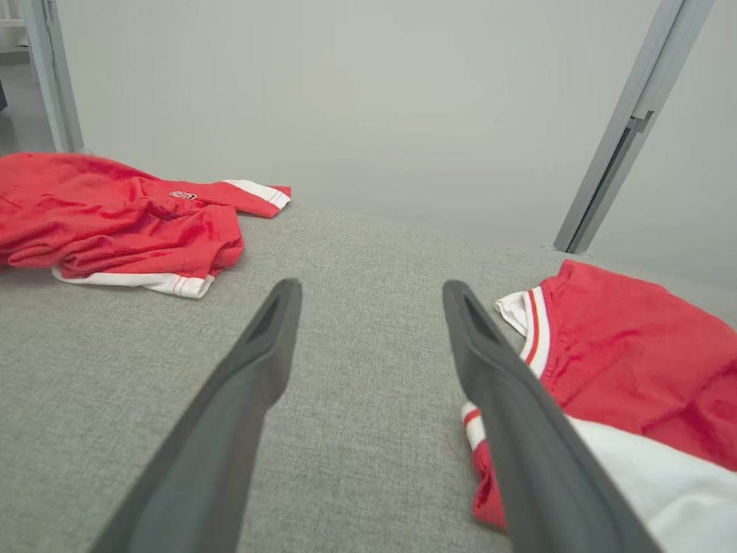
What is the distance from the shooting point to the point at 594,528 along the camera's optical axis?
1.95 inches

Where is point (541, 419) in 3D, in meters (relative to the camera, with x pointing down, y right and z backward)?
(0.025, 0.030, -0.064)

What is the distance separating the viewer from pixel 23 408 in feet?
0.62

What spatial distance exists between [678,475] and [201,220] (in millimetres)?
353

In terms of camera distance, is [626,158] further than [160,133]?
No

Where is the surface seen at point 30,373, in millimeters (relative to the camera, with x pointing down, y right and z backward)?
(52, -182, -205)

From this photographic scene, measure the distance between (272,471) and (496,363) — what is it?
14.2 cm

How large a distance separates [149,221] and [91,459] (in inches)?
8.00

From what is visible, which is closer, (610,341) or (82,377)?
(82,377)

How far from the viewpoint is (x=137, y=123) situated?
0.74 meters

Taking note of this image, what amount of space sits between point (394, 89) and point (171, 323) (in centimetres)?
53.4

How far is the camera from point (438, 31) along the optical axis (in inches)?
22.01

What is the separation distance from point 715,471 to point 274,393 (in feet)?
0.64

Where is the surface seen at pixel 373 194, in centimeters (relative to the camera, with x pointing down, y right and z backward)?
(-15.8, 1.1, -72.7)

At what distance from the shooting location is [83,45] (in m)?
0.68

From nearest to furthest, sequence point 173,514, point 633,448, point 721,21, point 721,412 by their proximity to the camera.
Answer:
point 173,514 → point 633,448 → point 721,412 → point 721,21

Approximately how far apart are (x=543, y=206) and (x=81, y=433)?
0.70m

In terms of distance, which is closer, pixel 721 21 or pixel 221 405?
pixel 221 405

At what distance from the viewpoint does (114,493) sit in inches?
6.43

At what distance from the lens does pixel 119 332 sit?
234mm

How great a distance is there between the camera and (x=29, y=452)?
0.566 ft

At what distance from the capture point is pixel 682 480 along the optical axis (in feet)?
0.49

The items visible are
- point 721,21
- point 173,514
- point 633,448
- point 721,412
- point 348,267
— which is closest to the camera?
point 173,514
